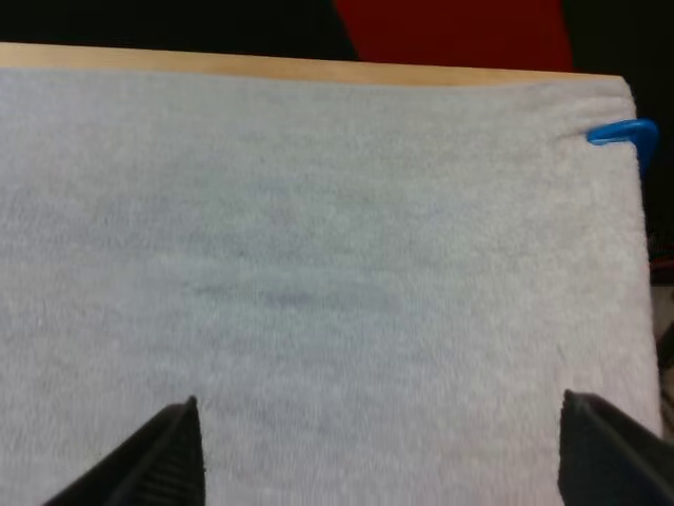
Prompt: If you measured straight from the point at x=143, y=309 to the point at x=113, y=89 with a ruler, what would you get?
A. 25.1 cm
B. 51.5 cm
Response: A

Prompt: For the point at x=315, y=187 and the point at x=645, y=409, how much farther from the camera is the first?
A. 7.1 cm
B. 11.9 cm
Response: B

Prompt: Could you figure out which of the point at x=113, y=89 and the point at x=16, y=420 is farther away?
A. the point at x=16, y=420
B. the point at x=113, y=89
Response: B

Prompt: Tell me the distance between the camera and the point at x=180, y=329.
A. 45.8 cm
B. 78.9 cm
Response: A

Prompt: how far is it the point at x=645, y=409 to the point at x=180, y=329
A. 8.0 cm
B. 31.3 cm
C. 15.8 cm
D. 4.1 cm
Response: B

